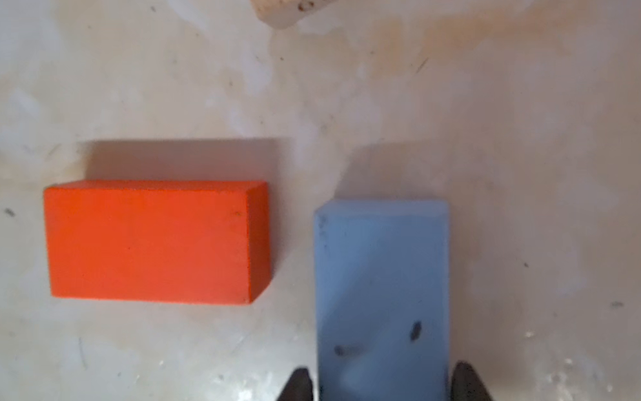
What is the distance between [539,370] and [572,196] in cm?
4.0

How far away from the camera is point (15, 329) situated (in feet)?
0.444

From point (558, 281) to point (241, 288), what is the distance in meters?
0.074

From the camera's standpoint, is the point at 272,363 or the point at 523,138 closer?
the point at 523,138

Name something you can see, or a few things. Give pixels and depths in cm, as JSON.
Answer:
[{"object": "short orange brick", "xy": [156, 241], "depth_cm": 10.6}, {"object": "matte grey-blue brick", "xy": [381, 280], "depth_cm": 9.1}]

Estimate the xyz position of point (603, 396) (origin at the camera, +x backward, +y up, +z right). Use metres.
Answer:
(-0.102, -0.044, 0.068)

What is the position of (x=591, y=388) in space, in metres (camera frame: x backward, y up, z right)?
(-0.102, -0.042, 0.066)

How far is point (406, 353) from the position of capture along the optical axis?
9.1cm

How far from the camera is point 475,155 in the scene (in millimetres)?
98

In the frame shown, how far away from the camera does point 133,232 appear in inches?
4.23

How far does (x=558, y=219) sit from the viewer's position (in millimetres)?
97

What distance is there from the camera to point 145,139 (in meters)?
0.117

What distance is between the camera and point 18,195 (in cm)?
12.8

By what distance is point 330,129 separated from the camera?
105 mm

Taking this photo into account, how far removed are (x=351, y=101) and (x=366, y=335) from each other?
0.049m

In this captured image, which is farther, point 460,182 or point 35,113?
point 35,113

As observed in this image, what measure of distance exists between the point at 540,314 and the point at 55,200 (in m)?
0.117
